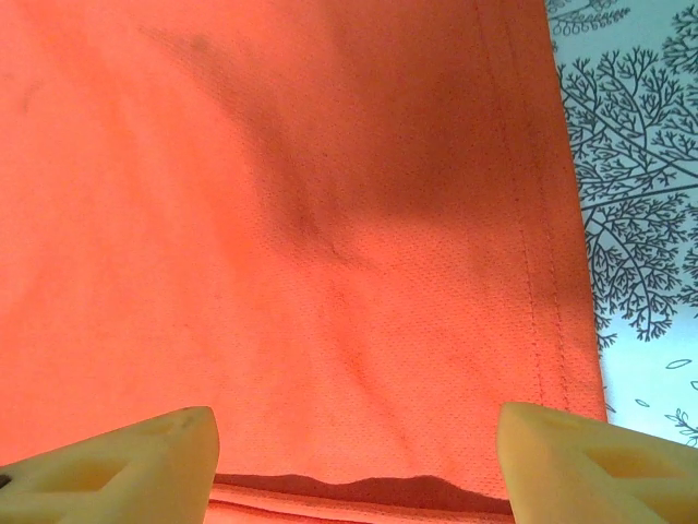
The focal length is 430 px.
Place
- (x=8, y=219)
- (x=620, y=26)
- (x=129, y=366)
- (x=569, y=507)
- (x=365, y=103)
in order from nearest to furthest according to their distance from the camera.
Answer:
(x=569, y=507)
(x=620, y=26)
(x=365, y=103)
(x=129, y=366)
(x=8, y=219)

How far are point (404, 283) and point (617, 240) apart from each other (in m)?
0.06

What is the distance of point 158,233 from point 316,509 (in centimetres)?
12.6

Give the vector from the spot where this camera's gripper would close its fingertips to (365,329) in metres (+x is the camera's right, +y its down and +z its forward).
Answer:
(0.004, -0.012, 0.054)

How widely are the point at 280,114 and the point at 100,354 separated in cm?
13.8

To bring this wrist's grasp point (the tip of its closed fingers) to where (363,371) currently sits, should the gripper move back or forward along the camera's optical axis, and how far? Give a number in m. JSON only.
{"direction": "forward", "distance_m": 0.055}

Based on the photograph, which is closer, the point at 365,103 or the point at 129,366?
the point at 365,103

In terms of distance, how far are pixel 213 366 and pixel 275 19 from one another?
13.3 cm

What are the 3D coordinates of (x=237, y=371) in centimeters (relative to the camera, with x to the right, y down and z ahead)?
(-4.5, 4.3, 16.8)

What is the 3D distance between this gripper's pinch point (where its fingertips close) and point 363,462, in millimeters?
68

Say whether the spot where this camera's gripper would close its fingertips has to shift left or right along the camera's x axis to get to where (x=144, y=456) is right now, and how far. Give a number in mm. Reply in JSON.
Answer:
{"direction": "left", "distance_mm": 35}

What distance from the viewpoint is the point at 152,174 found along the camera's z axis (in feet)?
0.57

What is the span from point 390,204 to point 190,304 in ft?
0.30

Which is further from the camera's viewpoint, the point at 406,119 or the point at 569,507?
the point at 406,119

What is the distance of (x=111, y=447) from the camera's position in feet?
0.24

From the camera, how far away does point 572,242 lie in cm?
12.1

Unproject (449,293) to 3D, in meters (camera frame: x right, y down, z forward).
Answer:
(0.031, 0.010, 0.135)

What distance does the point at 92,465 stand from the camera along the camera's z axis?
2.78 inches

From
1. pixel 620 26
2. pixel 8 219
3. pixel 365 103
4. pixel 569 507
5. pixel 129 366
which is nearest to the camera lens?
pixel 569 507

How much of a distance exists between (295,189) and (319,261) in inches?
1.06

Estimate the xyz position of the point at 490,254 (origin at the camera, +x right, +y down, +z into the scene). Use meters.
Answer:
(0.042, -0.002, 0.130)

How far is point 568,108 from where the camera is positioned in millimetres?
119

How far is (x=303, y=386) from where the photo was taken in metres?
0.16

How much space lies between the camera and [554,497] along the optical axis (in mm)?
70

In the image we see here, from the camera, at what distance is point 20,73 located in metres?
0.20

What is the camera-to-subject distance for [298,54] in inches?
5.77

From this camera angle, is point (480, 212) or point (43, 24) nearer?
point (480, 212)
